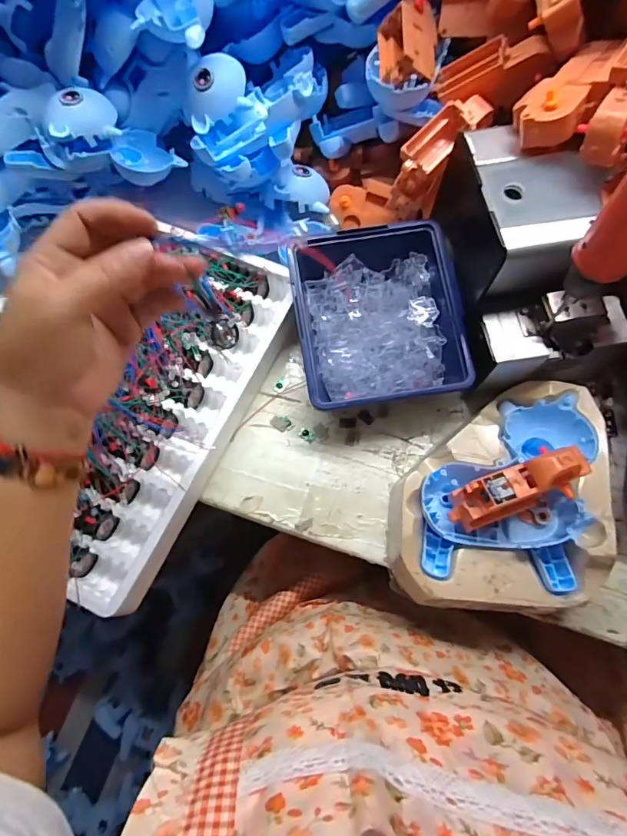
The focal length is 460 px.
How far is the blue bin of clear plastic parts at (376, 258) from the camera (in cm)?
43.1
